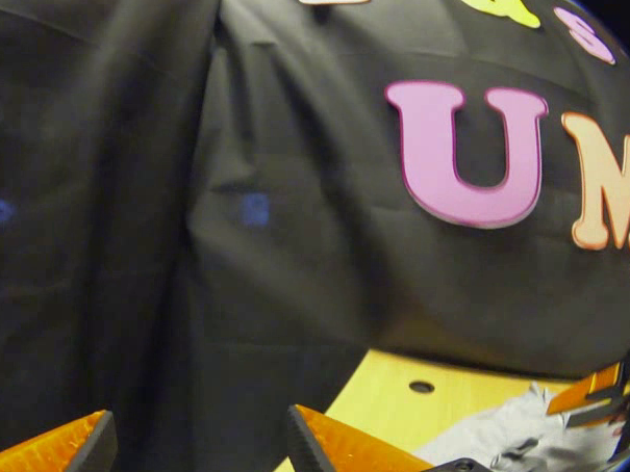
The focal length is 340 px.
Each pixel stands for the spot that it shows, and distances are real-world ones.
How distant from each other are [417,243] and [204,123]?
0.484 m

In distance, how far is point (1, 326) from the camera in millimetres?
208

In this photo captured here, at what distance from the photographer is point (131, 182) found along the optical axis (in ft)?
1.335

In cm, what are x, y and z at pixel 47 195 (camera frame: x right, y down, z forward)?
(-27.7, -5.8, 26.8)

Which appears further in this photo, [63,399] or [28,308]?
[63,399]

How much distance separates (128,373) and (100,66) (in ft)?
1.712

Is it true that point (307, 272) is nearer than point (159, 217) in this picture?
No

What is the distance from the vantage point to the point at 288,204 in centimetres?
63.3

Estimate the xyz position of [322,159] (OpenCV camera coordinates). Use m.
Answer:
(0.021, -0.167, 0.635)

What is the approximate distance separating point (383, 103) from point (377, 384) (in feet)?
1.963

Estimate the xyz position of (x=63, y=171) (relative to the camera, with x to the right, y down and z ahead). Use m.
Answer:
(-0.270, -0.093, 0.287)

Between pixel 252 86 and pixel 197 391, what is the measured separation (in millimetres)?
755

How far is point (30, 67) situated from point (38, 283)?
285 millimetres

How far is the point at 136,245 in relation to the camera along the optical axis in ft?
1.403

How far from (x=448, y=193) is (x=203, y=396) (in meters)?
0.699

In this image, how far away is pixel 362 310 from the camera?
66.8cm

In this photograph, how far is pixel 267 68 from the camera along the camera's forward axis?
617 millimetres

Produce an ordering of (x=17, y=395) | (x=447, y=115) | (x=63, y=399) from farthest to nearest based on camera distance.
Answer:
(x=447, y=115) → (x=63, y=399) → (x=17, y=395)

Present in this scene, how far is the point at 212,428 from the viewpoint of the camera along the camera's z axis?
0.643 m

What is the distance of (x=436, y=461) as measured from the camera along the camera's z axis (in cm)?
33.1

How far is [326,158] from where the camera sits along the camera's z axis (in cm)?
63.5

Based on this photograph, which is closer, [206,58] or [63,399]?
[63,399]

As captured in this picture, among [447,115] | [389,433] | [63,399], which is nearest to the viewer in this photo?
[63,399]
